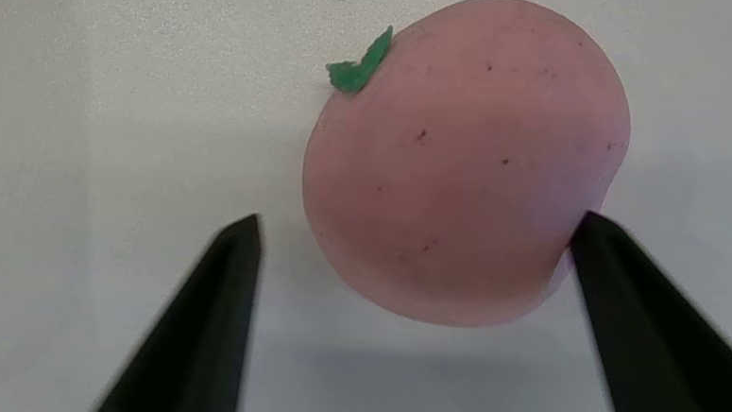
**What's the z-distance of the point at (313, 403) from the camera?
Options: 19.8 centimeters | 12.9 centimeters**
19.8 centimeters

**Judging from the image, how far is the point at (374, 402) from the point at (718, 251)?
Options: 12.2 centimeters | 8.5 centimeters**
12.2 centimeters

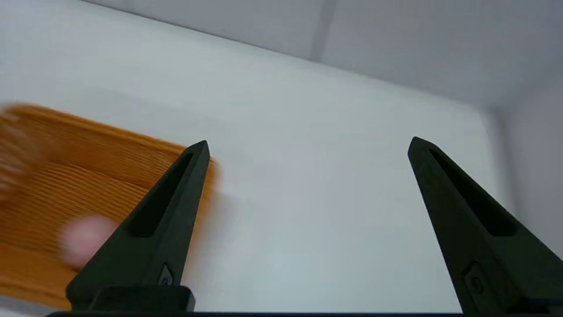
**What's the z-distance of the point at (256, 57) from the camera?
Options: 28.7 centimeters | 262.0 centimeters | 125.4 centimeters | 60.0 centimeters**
60.0 centimeters

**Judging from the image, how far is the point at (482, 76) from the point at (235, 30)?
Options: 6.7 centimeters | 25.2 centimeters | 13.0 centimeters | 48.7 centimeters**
48.7 centimeters

